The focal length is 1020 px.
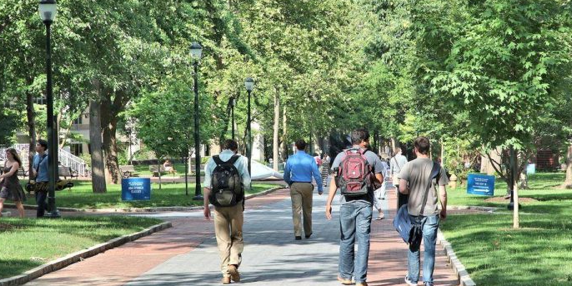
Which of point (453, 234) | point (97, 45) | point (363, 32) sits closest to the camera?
point (453, 234)

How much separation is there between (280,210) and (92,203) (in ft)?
19.4

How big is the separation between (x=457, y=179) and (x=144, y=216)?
23.9m

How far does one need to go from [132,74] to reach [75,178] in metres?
33.9

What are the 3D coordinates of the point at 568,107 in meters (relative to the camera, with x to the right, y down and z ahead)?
(10.18, -1.26, 36.76)

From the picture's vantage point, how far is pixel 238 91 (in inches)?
2327

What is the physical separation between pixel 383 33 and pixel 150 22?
25.7m

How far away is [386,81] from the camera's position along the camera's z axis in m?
68.2

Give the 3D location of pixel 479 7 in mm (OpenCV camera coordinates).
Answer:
(4103, -2877, 21534)

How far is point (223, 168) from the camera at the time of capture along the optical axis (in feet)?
42.9

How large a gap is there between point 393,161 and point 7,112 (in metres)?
26.3

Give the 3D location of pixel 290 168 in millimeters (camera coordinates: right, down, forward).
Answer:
(85, 482, 18941)

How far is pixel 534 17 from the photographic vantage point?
805 inches

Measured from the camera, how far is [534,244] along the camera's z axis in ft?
53.5

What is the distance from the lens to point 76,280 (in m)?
13.4

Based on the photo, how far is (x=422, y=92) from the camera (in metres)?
43.5

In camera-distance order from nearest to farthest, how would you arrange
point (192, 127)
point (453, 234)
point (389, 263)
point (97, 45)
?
point (389, 263) → point (453, 234) → point (97, 45) → point (192, 127)

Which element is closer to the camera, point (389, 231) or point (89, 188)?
point (389, 231)

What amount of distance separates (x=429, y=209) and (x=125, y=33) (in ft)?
64.4

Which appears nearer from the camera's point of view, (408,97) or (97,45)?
(97,45)

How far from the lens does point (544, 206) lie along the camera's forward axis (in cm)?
2958

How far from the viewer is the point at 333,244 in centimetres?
1820
